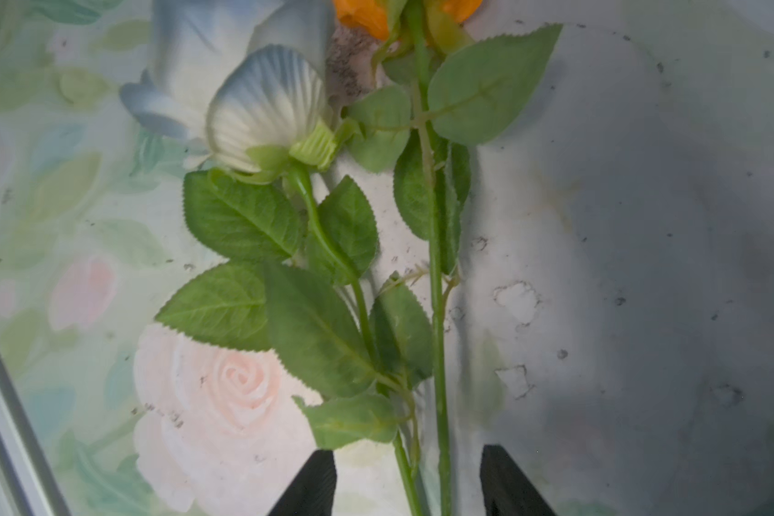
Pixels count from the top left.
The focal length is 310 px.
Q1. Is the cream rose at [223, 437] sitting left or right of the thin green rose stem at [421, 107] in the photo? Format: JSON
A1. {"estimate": "left"}

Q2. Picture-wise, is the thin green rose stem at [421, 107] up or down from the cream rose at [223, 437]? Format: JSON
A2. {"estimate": "up"}

